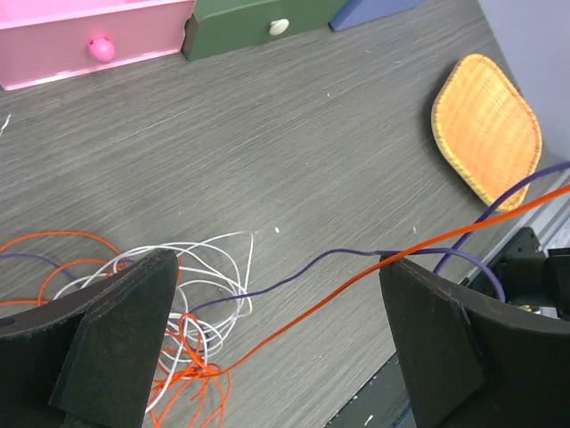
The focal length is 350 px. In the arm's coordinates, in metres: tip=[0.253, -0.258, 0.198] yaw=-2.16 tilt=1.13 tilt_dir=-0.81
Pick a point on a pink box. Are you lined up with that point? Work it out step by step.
Pink box: pixel (52, 39)
Going straight down, the gripper lands at: (195, 275)
Gap right in the image ≈ -0.118 m
Gap up in the image ≈ 0.157 m
Image right, in the arm's axes = (cos(yaw), sin(yaw)) = (cos(-2.16), sin(-2.16)) = (-0.556, -0.831)
Image up, in the arm's axes = (-sin(yaw), cos(yaw)) = (0.831, -0.556)
Move = gap right * image right + gap up * image up = -0.118 * (-0.556, -0.831) + 0.157 * (0.831, -0.556) = (0.196, 0.011) m
Goal = tip + move = (0.253, -0.258) + (0.196, 0.011) = (0.449, -0.247) m
Distance to move = sqrt(0.196^2 + 0.011^2) = 0.196 m
Lined up (within 0.02 m)? 0.196 >= 0.02, so no
